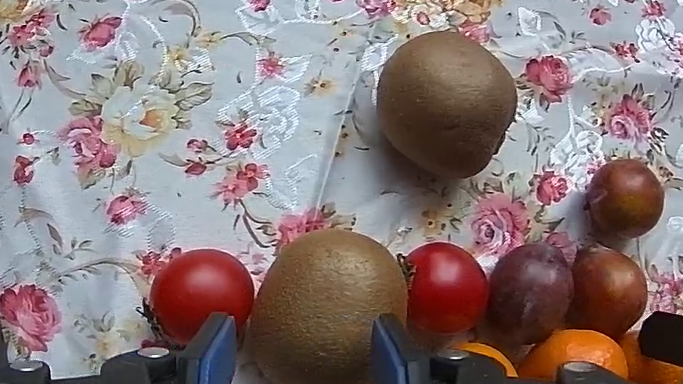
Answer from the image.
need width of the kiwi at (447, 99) 0.052 m
